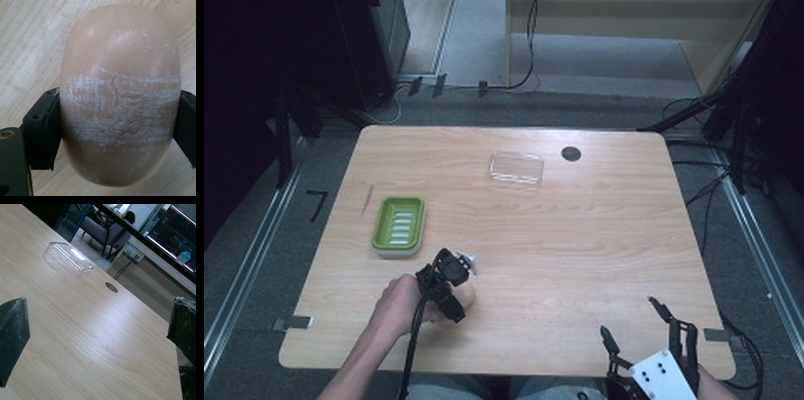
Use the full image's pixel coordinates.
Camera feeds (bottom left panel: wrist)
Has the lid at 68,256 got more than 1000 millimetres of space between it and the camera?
no
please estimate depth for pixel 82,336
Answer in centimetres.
Pixel 82,336 appears at a camera distance of 29.9 centimetres.
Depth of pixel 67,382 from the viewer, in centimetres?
Relative to the camera, pixel 67,382 sits at a depth of 21.8 centimetres.
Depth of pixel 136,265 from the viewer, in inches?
The estimated depth of pixel 136,265 from the camera is 63.6 inches.
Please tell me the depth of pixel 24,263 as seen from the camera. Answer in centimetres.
The distance from the camera to pixel 24,263 is 36.6 centimetres.
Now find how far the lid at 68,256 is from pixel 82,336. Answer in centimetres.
Going straight from pixel 82,336 to the lid at 68,256 covers 25.7 centimetres.
